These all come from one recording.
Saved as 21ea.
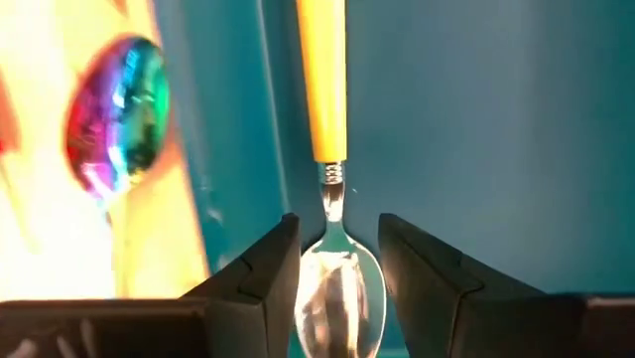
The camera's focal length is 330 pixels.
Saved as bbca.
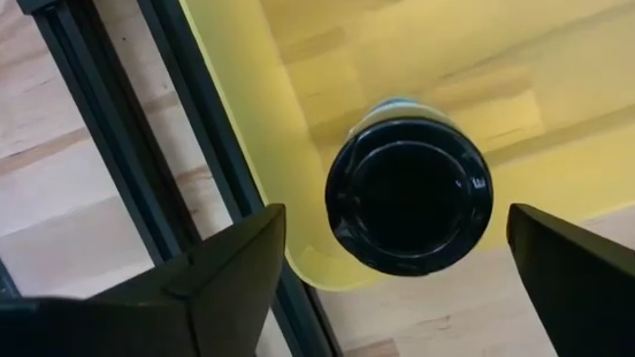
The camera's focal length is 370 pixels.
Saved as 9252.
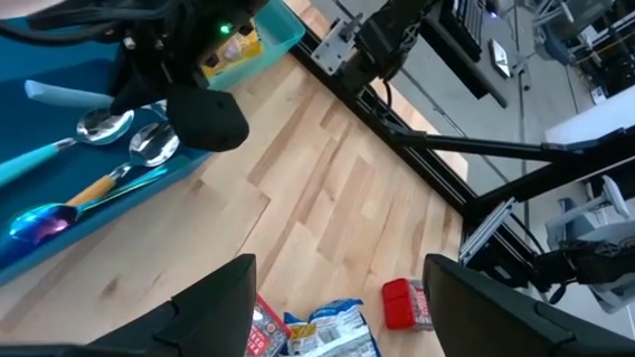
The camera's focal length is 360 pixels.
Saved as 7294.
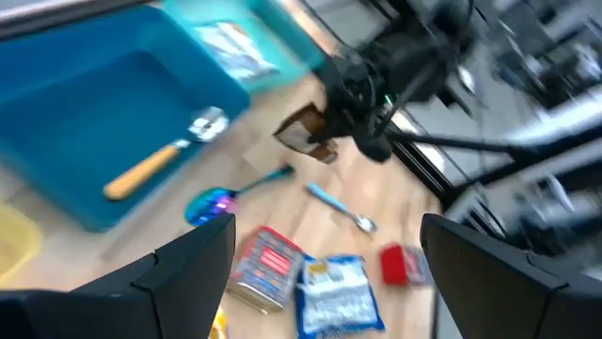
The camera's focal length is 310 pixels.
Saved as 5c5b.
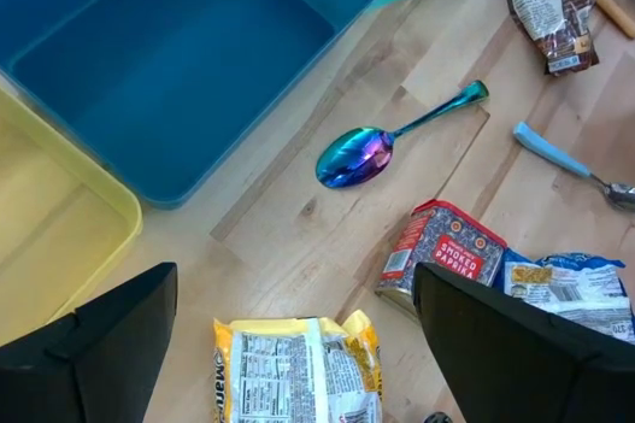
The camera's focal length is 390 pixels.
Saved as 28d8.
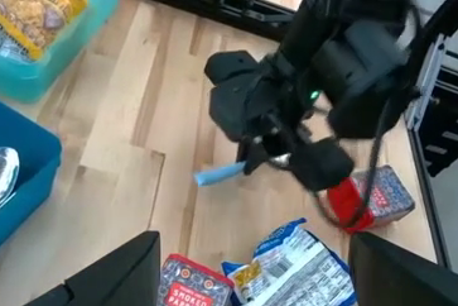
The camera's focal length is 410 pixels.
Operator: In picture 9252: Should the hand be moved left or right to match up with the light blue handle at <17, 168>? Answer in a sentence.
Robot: Relative to the end effector, the light blue handle at <17, 168> falls on the left.
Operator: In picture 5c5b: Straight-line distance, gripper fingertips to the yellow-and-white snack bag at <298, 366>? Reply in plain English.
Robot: Distance from the fingertips to the yellow-and-white snack bag at <298, 366>: 163 millimeters.
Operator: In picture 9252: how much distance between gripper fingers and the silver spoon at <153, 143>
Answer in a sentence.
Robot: The silver spoon at <153, 143> is located 330 millimeters from the end effector's fingertips.
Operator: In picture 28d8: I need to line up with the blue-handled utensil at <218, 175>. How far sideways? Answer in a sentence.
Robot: To line the gripper up with the blue-handled utensil at <218, 175>, it needs to move 15 millimeters left.
